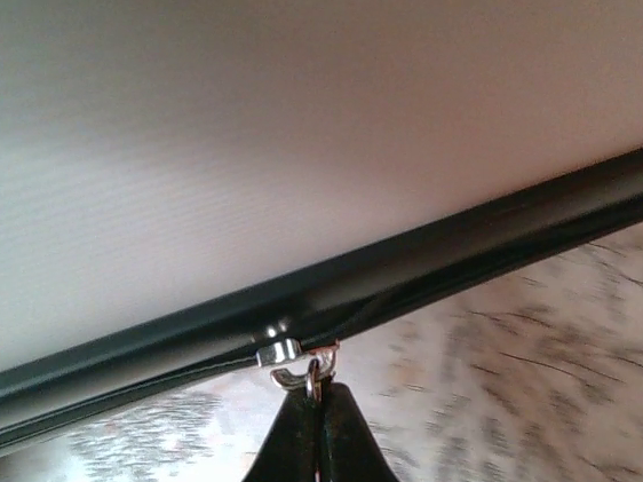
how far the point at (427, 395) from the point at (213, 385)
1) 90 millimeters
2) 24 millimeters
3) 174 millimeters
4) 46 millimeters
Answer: 1) 90 millimeters
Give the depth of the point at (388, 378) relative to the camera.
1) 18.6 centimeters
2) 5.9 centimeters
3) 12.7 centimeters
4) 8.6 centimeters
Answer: 1) 18.6 centimeters
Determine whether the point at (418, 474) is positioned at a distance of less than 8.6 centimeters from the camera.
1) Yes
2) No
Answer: 2) No
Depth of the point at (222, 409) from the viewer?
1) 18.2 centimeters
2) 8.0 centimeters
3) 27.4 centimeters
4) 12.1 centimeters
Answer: 1) 18.2 centimeters
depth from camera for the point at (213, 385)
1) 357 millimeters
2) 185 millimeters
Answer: 2) 185 millimeters
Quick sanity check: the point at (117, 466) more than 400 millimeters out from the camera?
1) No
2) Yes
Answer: 1) No
